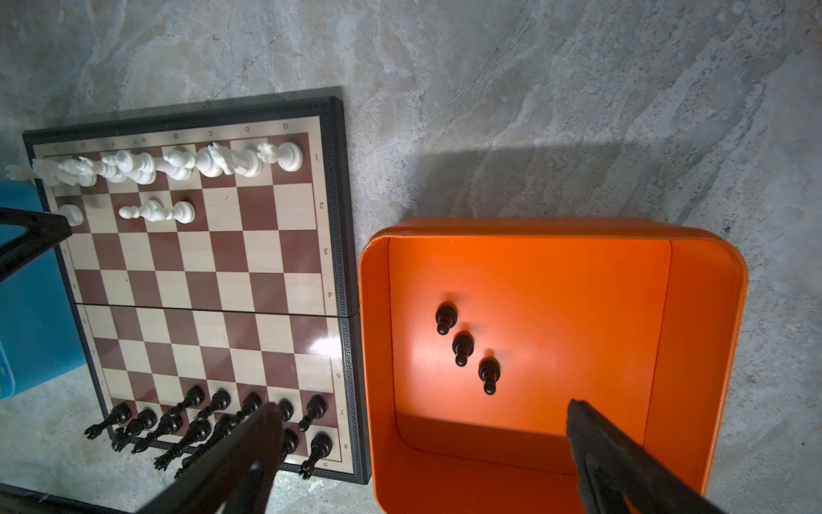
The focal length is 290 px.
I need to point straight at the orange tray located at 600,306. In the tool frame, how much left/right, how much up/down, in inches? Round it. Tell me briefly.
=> Go 5 in right and 1 in down.
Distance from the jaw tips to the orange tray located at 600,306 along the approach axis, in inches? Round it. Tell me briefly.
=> That'd be 4 in.
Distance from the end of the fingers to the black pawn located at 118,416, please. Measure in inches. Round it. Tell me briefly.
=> Approximately 14 in.
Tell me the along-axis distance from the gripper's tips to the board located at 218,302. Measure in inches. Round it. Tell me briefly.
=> About 5 in, forward only.
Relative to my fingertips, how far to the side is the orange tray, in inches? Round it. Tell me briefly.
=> Should be 5 in right.
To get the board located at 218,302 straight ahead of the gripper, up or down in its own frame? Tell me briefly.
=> It's down.
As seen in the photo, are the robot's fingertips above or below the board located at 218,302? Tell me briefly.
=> In the photo, the robot's fingertips are below the board located at 218,302.
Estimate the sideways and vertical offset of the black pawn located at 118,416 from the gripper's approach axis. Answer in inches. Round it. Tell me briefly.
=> Go 12 in left and 7 in down.
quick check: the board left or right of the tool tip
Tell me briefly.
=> Looks like left.
